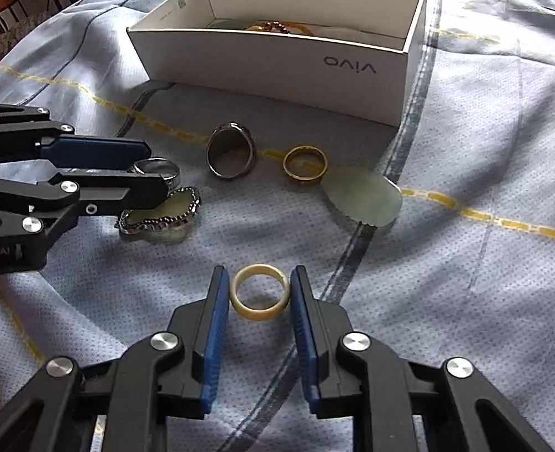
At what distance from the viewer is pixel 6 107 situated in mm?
141

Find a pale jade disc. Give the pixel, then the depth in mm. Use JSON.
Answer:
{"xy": [364, 195], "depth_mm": 146}

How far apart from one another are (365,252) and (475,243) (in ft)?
0.164

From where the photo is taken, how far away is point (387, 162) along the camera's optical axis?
0.516ft

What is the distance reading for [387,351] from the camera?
78 mm

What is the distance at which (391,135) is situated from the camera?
0.165m

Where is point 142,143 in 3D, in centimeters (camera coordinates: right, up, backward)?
(-7.3, 4.4, -16.9)

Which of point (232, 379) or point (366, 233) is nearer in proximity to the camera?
point (232, 379)

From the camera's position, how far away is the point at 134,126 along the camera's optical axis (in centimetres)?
20.0

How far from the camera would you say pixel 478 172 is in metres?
0.144

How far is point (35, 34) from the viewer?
12.40 inches

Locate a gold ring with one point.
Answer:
(304, 162)

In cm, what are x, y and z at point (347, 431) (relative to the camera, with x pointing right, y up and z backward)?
(2.5, -7.1, -10.1)

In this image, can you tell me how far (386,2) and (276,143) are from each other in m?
0.132

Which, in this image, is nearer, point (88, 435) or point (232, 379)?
point (88, 435)

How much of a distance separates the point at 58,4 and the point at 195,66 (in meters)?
2.244

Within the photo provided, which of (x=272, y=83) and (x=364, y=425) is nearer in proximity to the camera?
(x=364, y=425)

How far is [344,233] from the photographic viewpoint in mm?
141

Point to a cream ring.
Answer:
(260, 292)

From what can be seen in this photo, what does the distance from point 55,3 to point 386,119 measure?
2.358 metres
